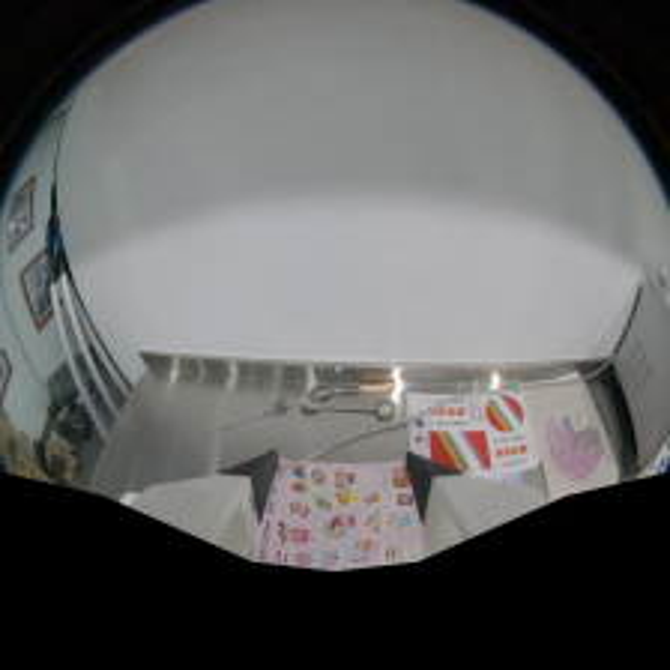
Looking at the white card at pixel <474, 432> and the sticker sheet at pixel <342, 512>, the one further back is the white card.
The distance from the sticker sheet at pixel <342, 512> to point <282, 387> is 0.243m.
The z-distance from the camera to the spoon at pixel <321, 393> is 0.431m.
Seen from the camera, of the table at pixel <180, 426> and the plain grey wall at pixel <345, 225> the further one is the table.
The actual distance between the spoon at pixel <321, 393> and the white card at pixel <474, 432> is close to 0.259m.
